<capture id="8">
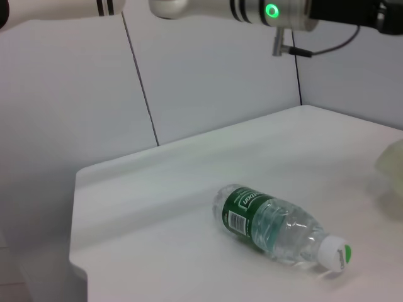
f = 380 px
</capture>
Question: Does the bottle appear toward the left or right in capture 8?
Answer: right

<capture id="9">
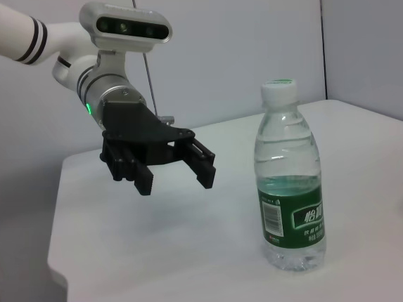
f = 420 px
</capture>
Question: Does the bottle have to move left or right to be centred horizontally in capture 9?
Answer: left

